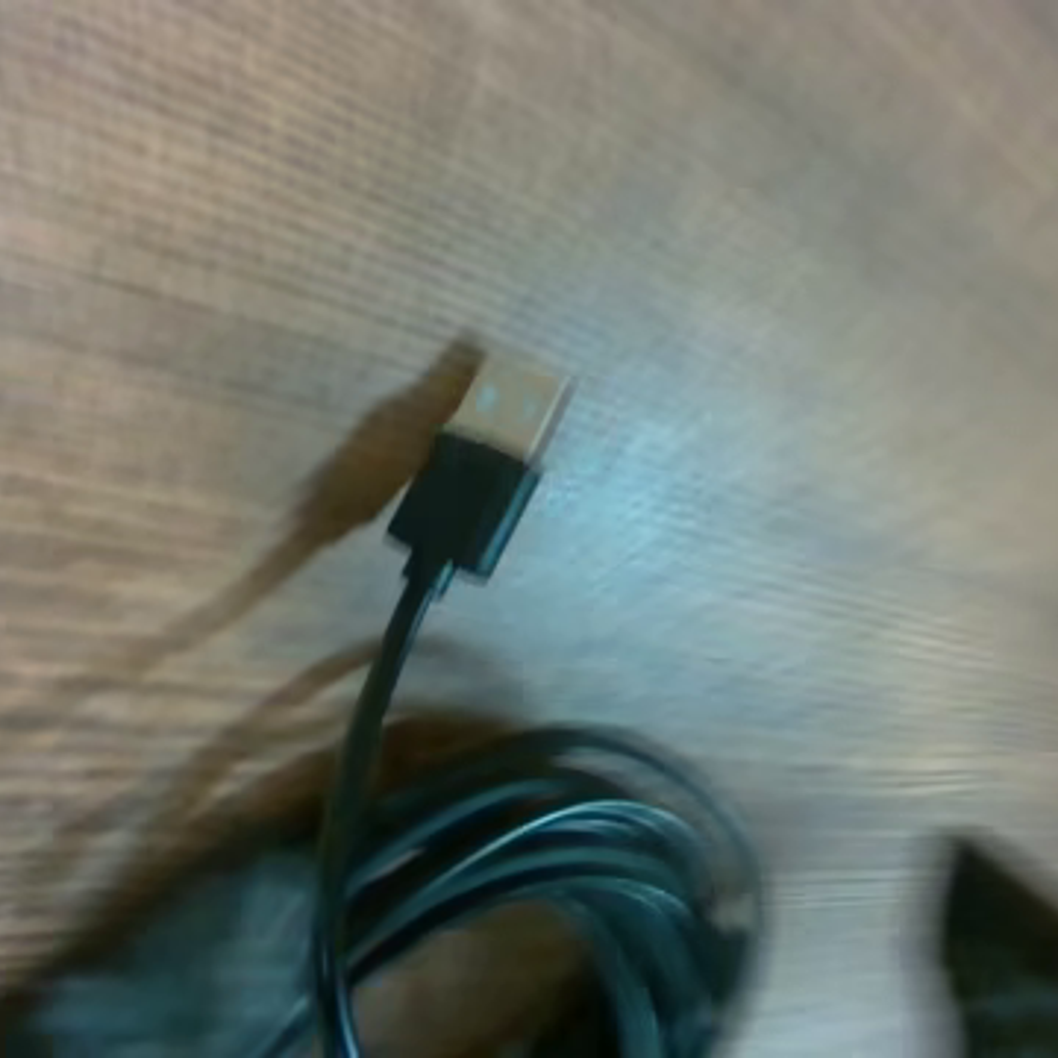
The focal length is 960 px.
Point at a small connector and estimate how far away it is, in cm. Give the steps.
Pixel: (471, 489)
Opposite edges: (432, 444), (530, 492)
Size in pixels = √((530 - 432)² + (492 - 444)²) = 109 px
True size ≈ 1.4 cm
Depth = focal length · true size / size in pixels = 960 · 1.4 / 109 = 12.3 cm
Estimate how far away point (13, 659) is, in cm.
10.7
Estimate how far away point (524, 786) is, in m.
0.141
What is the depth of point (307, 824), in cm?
13.6
